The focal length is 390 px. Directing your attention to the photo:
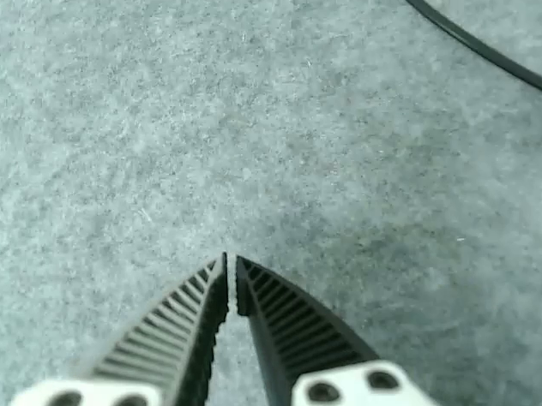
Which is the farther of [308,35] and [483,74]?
[308,35]

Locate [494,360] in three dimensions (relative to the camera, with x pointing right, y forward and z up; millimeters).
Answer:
(76, 132, -54)

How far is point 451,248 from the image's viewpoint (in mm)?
147

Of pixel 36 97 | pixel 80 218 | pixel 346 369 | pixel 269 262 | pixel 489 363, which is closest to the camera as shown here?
pixel 346 369

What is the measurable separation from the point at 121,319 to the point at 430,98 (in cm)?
16.4

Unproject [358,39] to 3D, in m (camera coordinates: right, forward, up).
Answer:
(0.041, 0.185, 0.078)

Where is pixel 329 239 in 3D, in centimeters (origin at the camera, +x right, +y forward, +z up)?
(2.4, 15.9, -1.5)

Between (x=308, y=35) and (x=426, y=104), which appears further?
(x=308, y=35)

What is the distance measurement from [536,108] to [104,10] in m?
0.235

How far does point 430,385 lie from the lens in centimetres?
13.4

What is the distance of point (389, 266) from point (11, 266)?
17.9 centimetres

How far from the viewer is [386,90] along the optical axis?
173 mm

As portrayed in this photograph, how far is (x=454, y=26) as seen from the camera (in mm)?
174

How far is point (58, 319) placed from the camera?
0.176 m

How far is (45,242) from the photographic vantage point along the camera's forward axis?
0.191m

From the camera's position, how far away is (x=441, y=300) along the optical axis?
0.142 m

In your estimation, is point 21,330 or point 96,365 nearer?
point 96,365

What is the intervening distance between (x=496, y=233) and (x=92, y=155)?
189mm

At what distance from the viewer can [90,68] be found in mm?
221

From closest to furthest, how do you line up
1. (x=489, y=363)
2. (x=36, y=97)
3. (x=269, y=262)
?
(x=489, y=363) < (x=269, y=262) < (x=36, y=97)

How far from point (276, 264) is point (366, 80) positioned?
0.093m

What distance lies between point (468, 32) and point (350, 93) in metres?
0.058

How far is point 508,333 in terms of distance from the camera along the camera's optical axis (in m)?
0.134
